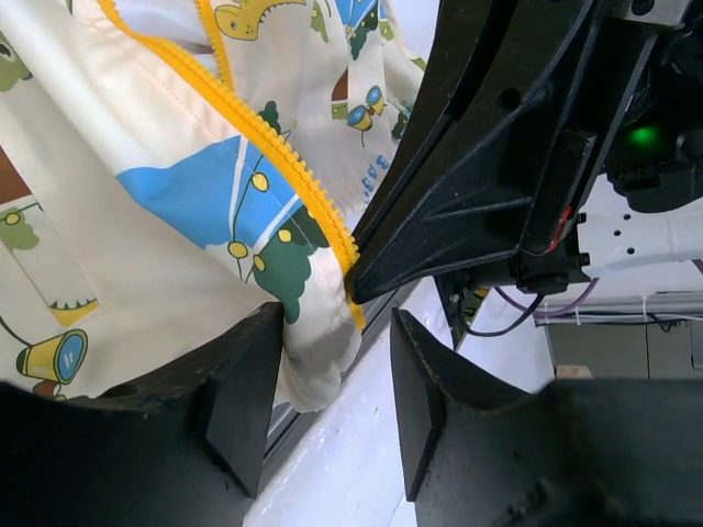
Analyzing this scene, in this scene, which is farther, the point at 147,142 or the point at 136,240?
the point at 136,240

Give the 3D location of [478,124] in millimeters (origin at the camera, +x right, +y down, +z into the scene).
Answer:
(39, -44, 131)

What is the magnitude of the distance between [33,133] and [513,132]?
0.175 metres

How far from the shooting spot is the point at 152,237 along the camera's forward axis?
0.591 ft

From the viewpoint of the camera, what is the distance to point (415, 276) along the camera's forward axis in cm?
15.5

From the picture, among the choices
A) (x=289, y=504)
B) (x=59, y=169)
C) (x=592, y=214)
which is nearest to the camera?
(x=59, y=169)

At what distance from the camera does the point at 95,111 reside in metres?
0.118

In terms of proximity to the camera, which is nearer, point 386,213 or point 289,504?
point 386,213

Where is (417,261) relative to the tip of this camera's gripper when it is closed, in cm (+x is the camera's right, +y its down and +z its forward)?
(2.9, -1.9, 0.2)

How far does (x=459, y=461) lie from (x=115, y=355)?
0.555ft

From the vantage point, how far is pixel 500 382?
0.262 ft

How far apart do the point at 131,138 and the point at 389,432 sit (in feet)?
1.100

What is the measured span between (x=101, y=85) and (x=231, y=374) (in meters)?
0.090

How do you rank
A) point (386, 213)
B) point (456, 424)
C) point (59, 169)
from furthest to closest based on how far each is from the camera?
1. point (59, 169)
2. point (386, 213)
3. point (456, 424)

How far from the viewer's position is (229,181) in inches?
4.96

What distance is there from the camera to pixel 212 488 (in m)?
0.079

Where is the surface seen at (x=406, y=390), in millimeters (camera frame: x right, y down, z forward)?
(12, 27, 94)

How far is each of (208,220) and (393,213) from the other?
0.058 meters

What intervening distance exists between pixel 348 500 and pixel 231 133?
0.985ft

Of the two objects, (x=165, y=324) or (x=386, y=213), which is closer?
(x=386, y=213)

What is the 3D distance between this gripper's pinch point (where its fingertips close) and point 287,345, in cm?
1.9

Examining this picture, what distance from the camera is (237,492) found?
93 millimetres

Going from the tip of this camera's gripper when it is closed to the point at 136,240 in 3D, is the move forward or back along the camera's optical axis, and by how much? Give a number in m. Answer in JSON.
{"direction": "forward", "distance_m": 0.031}

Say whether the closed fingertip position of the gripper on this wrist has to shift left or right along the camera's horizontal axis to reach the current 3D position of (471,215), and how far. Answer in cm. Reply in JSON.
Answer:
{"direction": "right", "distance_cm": 5.1}

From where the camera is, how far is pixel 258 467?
11.4 centimetres

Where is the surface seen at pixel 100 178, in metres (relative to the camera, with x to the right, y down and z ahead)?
(-0.100, -0.036, 0.171)

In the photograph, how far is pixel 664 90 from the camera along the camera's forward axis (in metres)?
0.207
